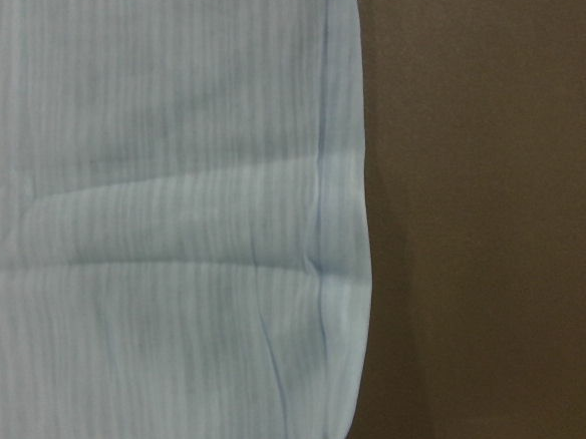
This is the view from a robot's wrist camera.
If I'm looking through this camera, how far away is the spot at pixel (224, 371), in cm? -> 16.8 cm
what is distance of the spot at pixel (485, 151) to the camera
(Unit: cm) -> 16.9 cm
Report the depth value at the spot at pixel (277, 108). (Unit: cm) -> 17.3 cm
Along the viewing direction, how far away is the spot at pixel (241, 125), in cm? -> 17.3 cm
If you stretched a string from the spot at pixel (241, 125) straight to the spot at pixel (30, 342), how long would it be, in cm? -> 11.4 cm
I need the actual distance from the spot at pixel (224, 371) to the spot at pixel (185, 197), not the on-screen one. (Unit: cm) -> 6.5 cm
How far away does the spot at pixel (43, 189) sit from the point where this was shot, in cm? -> 17.6 cm
